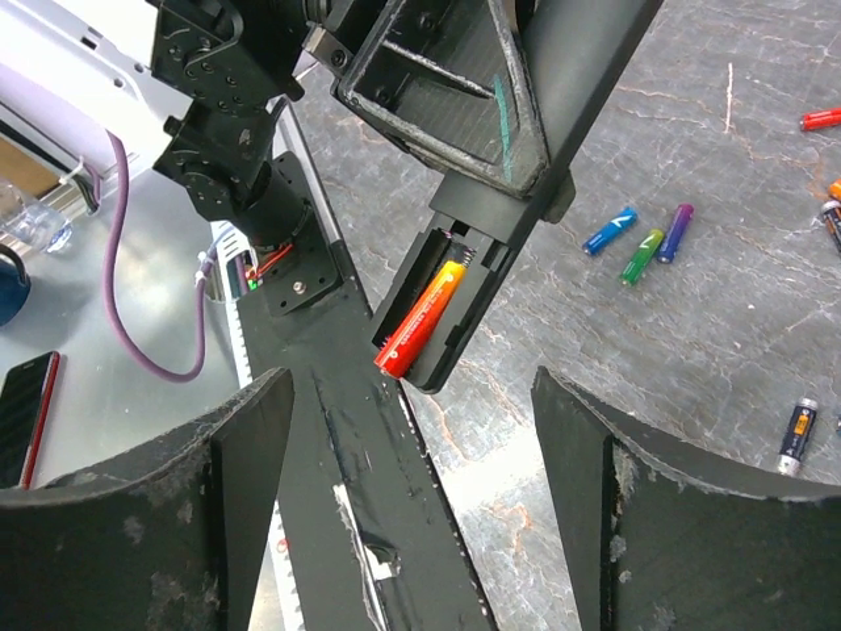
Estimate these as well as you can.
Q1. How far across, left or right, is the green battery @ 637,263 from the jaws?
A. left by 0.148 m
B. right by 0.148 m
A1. B.

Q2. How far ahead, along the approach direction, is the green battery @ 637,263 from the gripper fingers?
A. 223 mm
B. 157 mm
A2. B.

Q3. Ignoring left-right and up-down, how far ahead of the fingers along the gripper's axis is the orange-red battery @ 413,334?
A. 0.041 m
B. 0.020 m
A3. B.

